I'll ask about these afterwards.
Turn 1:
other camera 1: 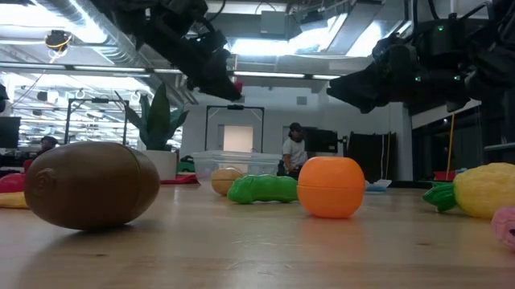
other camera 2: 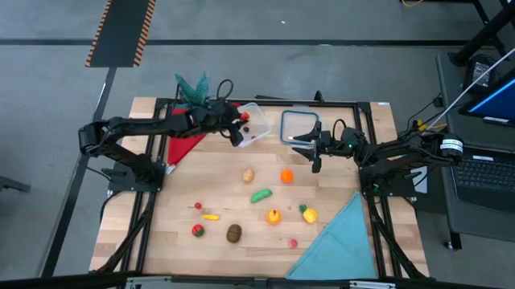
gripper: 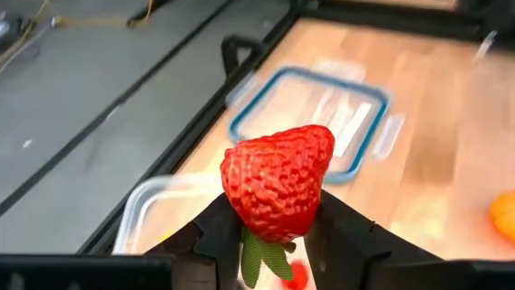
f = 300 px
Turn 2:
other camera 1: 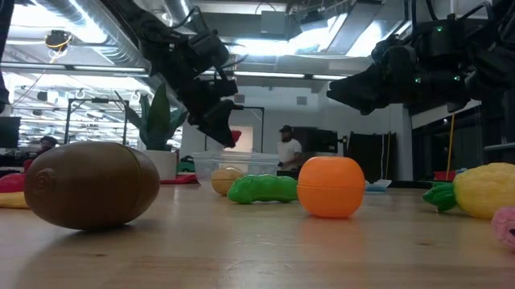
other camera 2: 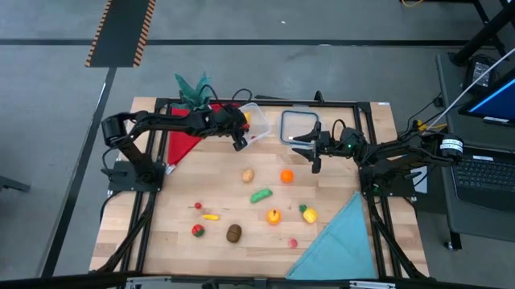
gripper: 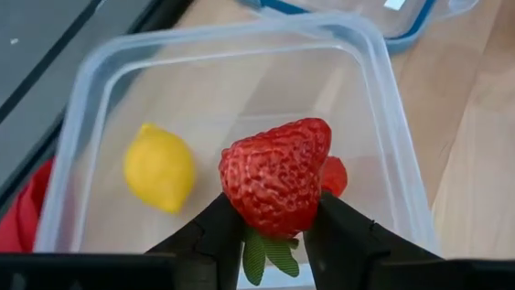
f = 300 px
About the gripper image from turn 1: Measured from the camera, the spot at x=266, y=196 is 0.071 metres away.
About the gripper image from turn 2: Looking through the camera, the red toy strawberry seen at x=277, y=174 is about 0.074 metres away.
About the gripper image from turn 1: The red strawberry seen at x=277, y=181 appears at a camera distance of 0.072 metres.
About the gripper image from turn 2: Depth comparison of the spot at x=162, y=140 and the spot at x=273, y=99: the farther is the spot at x=273, y=99.
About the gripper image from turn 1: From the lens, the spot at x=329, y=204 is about 0.088 metres away.
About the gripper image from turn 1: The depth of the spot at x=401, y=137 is 0.364 metres.
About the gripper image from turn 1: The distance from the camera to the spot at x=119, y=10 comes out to 2.736 metres.
